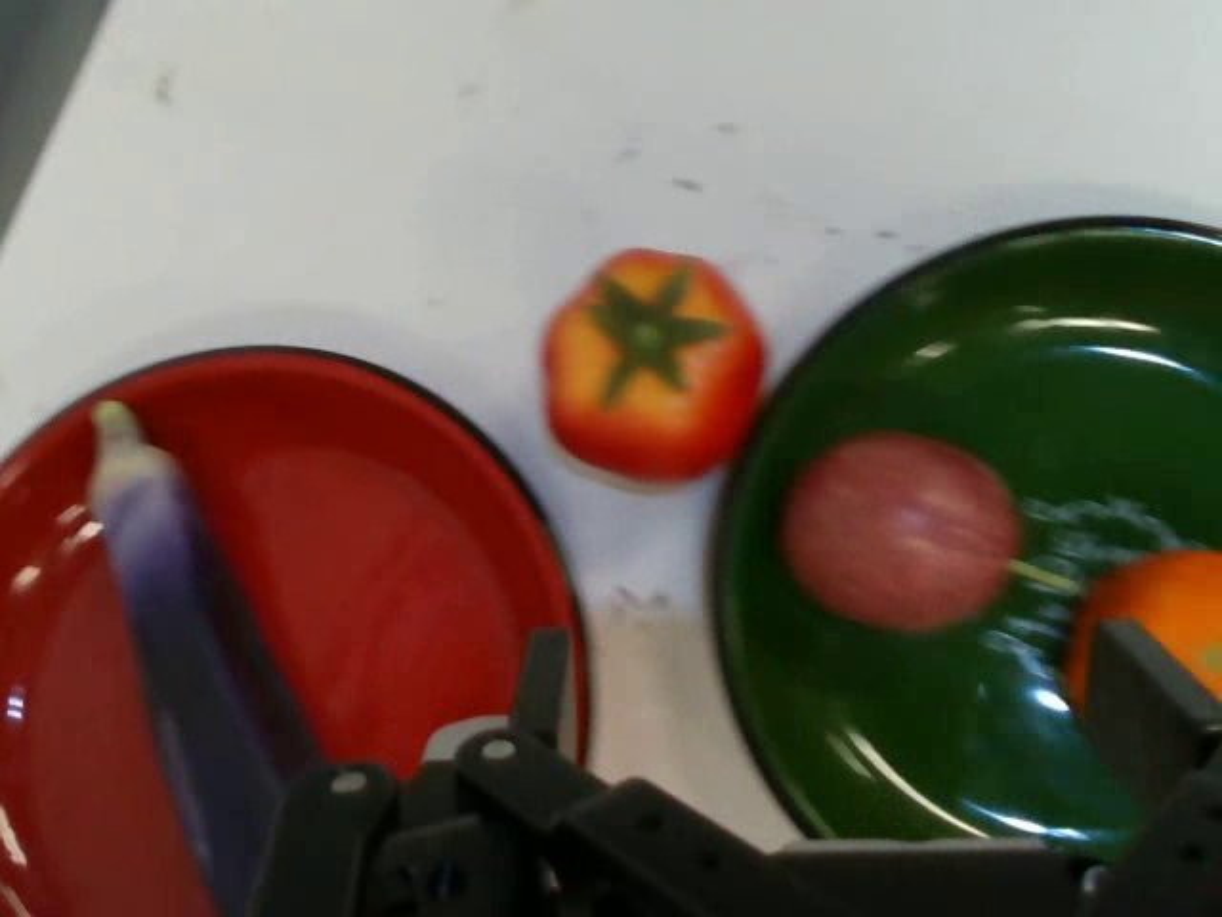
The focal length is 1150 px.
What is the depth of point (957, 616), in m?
0.334
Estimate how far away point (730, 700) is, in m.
0.354
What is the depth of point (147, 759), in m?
0.402
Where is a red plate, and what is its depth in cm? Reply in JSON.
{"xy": [382, 556], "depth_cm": 40.6}
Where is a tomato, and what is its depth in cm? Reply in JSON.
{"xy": [653, 363], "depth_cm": 34.5}
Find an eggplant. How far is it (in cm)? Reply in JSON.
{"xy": [170, 631], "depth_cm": 37.7}
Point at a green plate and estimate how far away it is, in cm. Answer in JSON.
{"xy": [898, 765], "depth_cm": 36.4}
